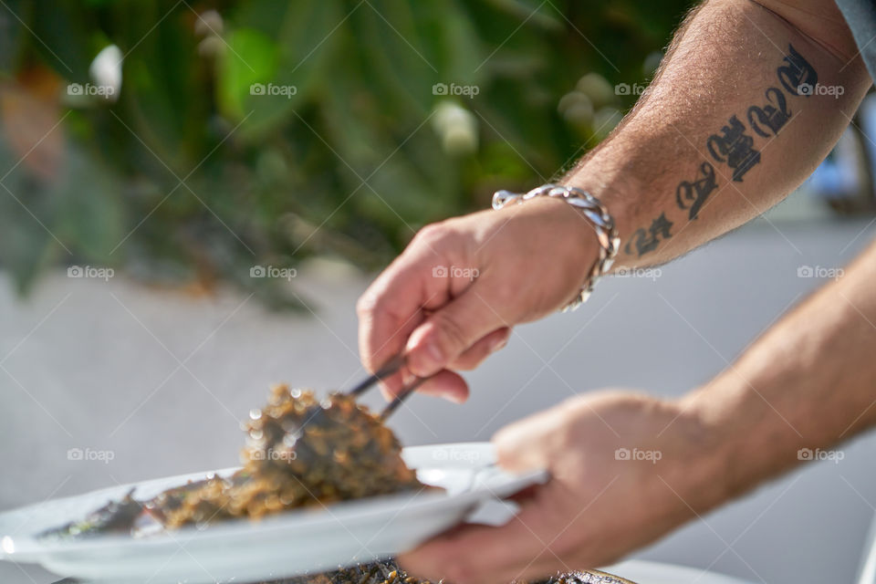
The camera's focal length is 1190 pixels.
Is the silver chain bracelet less than 100 cm away from where the picture was taken? Reply YES or NO.
Answer: YES
Can you tell me whether the food on plate @ (275, 470) or the spot at (707, 105) is closer to the camera? Reply in plain English.
Answer: The food on plate @ (275, 470).
How far is the spot at (550, 478) from me, looking through this camera, in centimeters? Reply in plain English.
Answer: The camera is 47.3 cm from the spot at (550, 478).
How far away from the viewer does the spot at (815, 95) sit, in centimeters? Reply in plain English.
Answer: Estimated at 69.7 cm.
Roughly how far is the food on plate @ (275, 470) from the silver chain bracelet @ (590, 215) in the actual scene, in centimeters? Reply in plain English.
Answer: 24.4 cm or so.
So how far away from us is the spot at (273, 471) in this picture, in centimeters? Reply in plain English.
Answer: Somewhere near 49.9 cm.
